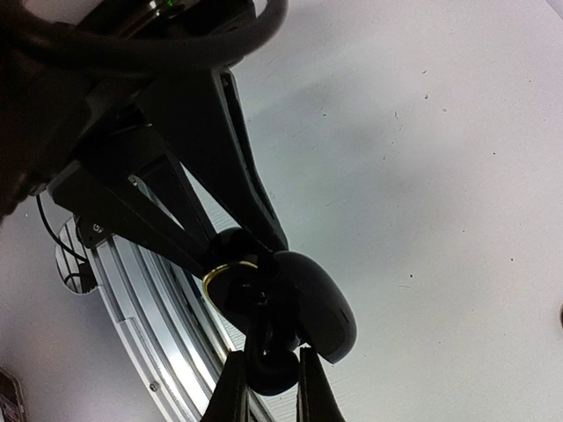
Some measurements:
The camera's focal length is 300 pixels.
- larger camera distance point (478, 375) or the open case @ (230, 280): point (478, 375)
- larger camera distance point (76, 176) or point (55, 207): point (55, 207)
- larger camera distance point (383, 395) or the black earbud @ (273, 367): point (383, 395)
- larger camera distance point (48, 384) or the lid @ (324, 303): point (48, 384)
- larger camera distance point (307, 385) or point (47, 368): point (47, 368)
